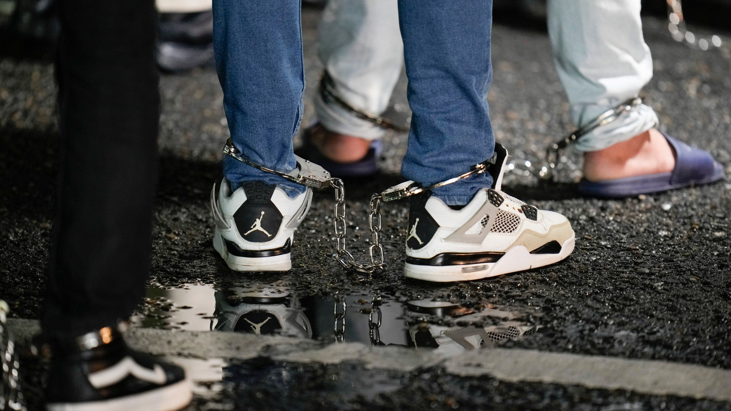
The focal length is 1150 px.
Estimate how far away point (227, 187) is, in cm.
161.5
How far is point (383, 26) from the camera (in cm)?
201.1
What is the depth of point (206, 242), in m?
1.752
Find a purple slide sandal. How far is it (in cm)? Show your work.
Pixel: (661, 181)
Edges: (579, 191), (718, 162)
Apparent size = sqrt((718 - 579)^2 + (191 - 162)^2) = 142 px
Real size ≈ 24.5 cm
Distance from the camera = focal length * real size / apparent size = 1150 * 24.5 / 142 = 198.4 cm
